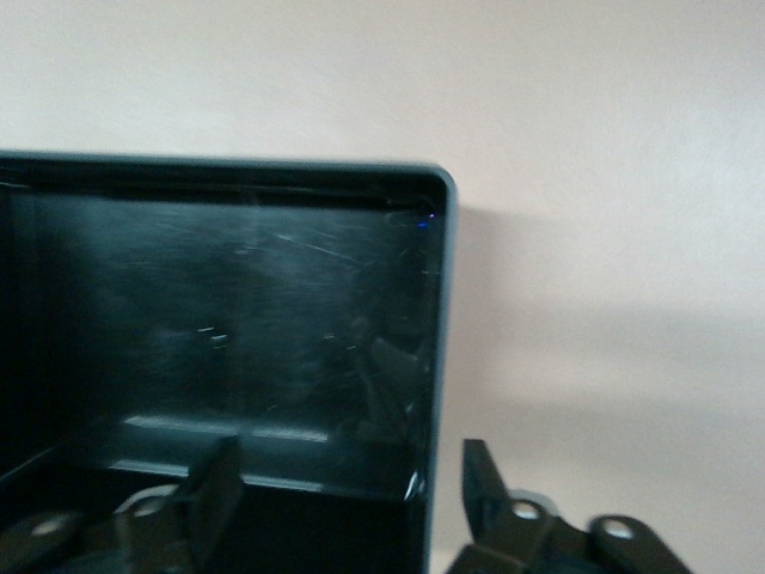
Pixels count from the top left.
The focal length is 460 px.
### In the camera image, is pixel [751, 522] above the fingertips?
Nope.

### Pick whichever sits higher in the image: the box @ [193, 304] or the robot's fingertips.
In the image, the box @ [193, 304] appears higher than the robot's fingertips.

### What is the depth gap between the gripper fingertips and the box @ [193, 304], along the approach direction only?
Something like 15.4 cm.

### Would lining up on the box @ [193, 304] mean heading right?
Nope

